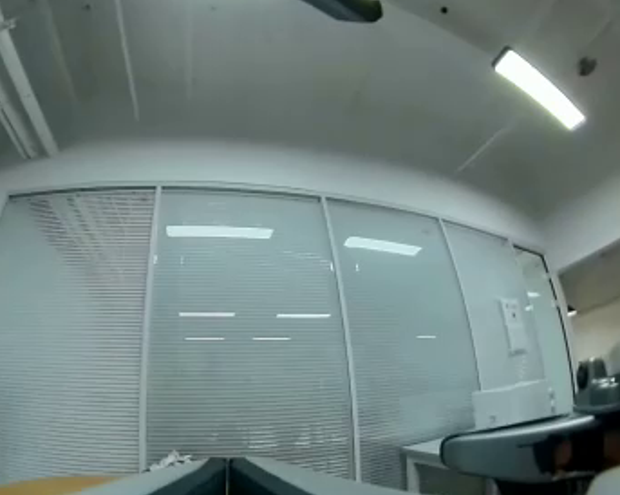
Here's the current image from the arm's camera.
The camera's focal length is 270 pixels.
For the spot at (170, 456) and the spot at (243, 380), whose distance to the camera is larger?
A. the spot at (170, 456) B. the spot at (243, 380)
B. the spot at (243, 380)
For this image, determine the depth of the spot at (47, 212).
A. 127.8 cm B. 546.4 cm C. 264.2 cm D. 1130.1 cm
A. 127.8 cm
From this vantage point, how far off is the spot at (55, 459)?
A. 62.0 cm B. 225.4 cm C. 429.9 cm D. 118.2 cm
A. 62.0 cm
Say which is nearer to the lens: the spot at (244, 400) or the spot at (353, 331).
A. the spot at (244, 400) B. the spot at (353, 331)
A. the spot at (244, 400)
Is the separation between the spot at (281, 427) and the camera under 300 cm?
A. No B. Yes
B. Yes
